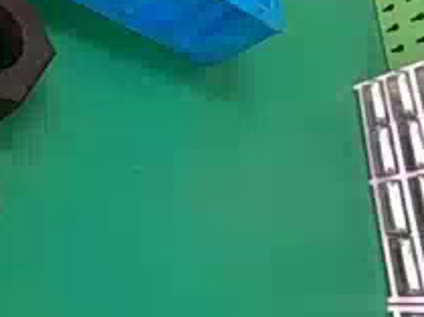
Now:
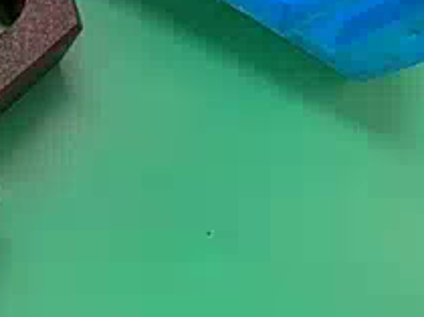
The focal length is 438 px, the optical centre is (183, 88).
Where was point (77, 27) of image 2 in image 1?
[53, 51]
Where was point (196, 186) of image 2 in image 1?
[122, 143]
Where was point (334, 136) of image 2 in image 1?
[197, 103]
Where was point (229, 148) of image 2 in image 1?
[137, 118]
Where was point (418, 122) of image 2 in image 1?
[247, 89]
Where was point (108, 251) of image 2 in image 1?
[78, 187]
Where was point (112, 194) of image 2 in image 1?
[74, 154]
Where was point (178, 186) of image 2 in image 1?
[111, 144]
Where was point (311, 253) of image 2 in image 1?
[195, 176]
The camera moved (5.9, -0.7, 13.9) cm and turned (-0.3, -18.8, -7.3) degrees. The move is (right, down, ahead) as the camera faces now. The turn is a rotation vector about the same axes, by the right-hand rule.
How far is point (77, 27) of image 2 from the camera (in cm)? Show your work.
Same point in image 1: (53, 51)
Lens distortion: small
With the camera's turn undone = (53, 51) rotated by (0.3, 18.8, 7.3) degrees = (206, 44)
Parallax in x = 206 - 77 = 129 px
Pixels from centre = 206 - 183 = 23 px
Depth = (focal length * move right - pixels from centre * move ahead) / parallax = (438 * 5.9 - 23 * 13.9) / 129 = (2584.2 - 319.7) / 129 = 2264.5 / 129 = 17.6 cm
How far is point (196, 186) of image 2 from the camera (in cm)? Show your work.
Same point in image 1: (122, 143)
Lens distortion: small
With the camera's turn undone = (122, 143) rotated by (0.3, 18.8, 7.3) degrees = (260, 142)
Parallax in x = 260 - 196 = 64 px
Pixels from centre = 260 - 183 = 77 px
Depth = (focal length * move right - pixels from centre * move ahead) / parallax = (438 * 5.9 - 77 * 13.9) / 64 = (2584.2 - 1070.3) / 64 = 1513.9 / 64 = 23.7 cm
